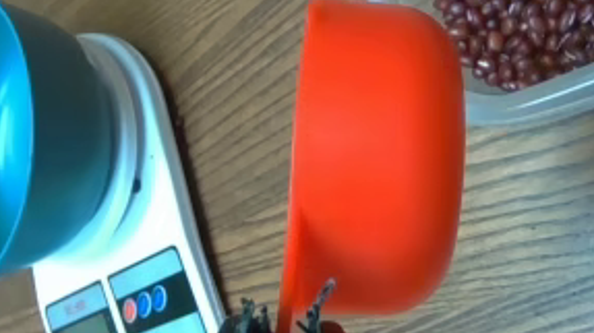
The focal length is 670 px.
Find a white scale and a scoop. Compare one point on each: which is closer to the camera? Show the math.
White scale: pixel (127, 286), depth ≈ 39.9 cm
Scoop: pixel (379, 104), depth ≈ 10.2 cm
Depths: 10.2 < 39.9
Closer: scoop
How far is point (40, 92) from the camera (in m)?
0.328
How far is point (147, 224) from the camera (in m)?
0.387
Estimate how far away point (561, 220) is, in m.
0.270
